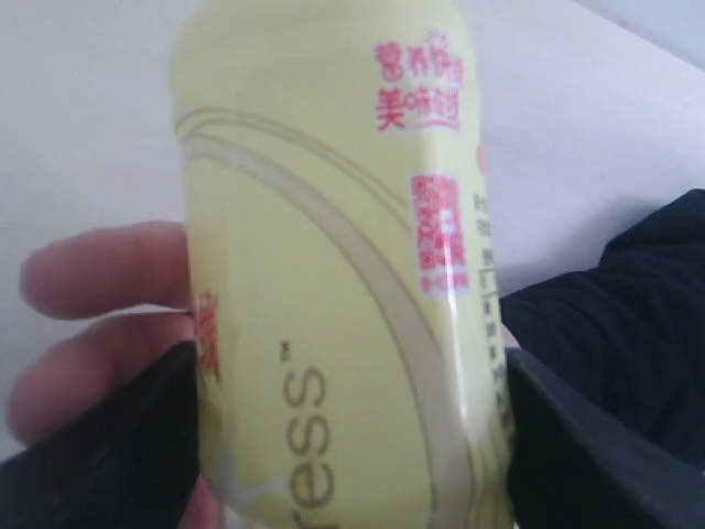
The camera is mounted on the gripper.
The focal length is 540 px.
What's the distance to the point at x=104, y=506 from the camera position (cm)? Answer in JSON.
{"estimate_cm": 7.1}
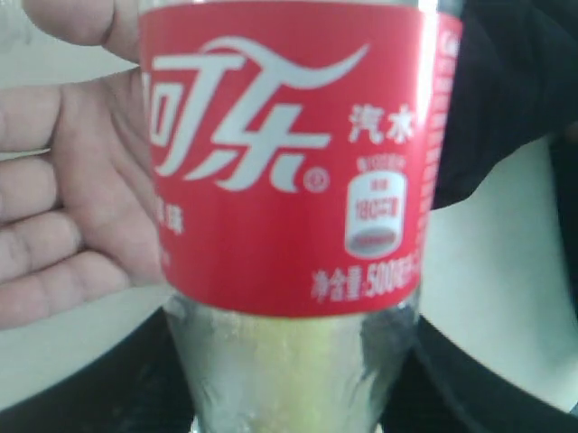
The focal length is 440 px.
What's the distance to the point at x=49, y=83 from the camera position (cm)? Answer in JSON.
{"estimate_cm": 24.5}
